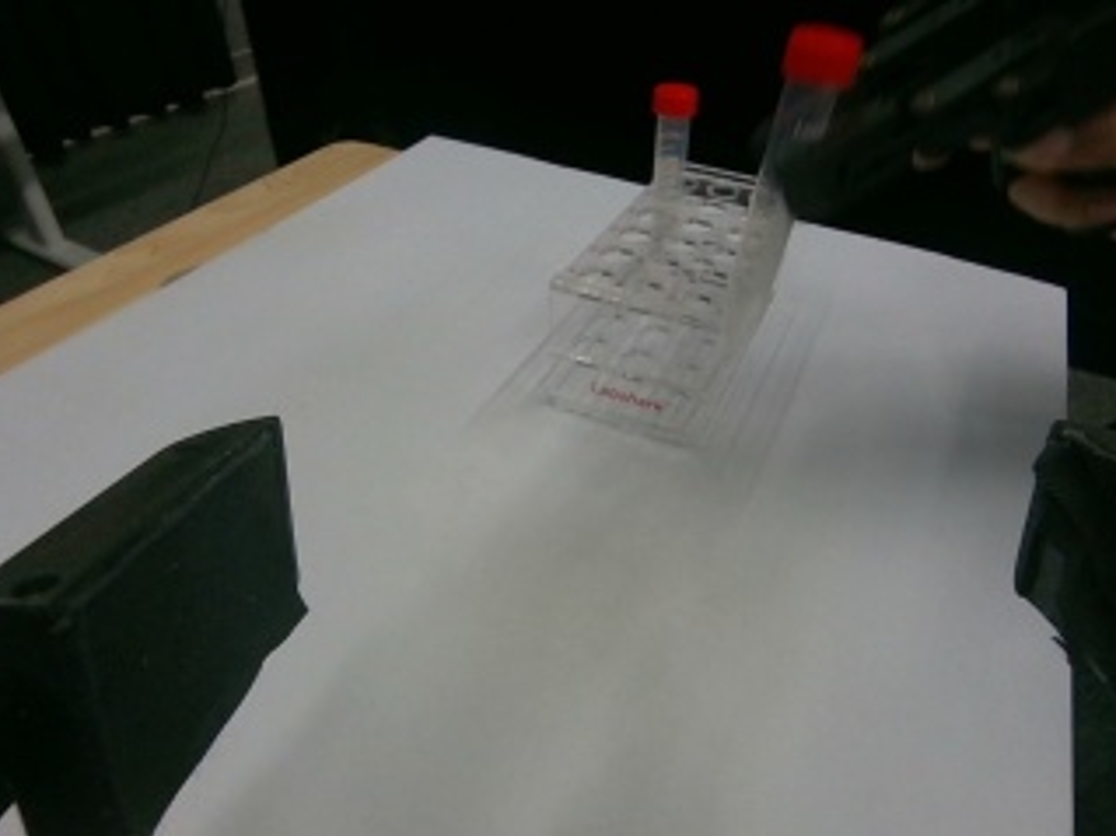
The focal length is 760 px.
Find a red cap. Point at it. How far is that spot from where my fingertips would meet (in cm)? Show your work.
Where the fingertips would meet: at (648, 471), depth ≈ 11.4 cm
Red cap: at (823, 50), depth ≈ 21.9 cm
Ahead = object depth - fingertip depth = 21.9 - 11.4 = 10.5 cm
Right of the fingertips ≈ 6.0 cm
Down from the fingertips ≈ -11.5 cm
Distance = √(ahead² + right² + down²) = √(10.5² + 6.0² + (-11.5)²) = 16.7 cm
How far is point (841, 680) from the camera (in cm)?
27.5
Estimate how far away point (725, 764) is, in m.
0.250
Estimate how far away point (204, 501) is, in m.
0.072
